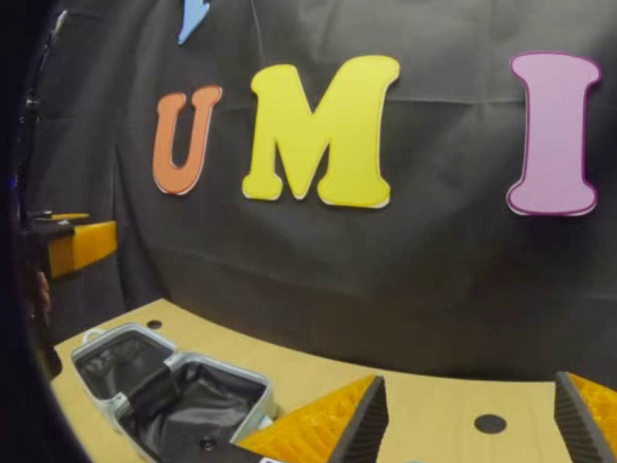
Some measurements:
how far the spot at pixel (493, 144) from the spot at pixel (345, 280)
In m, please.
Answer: Close to 0.412 m.
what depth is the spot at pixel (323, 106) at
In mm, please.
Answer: The depth is 762 mm.
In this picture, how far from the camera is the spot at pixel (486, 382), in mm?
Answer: 686 mm, roughly.
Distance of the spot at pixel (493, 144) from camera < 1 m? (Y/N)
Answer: Y.
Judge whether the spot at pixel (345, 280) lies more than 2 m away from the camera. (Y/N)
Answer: N.
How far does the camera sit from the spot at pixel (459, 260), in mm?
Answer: Looks like 681 mm.
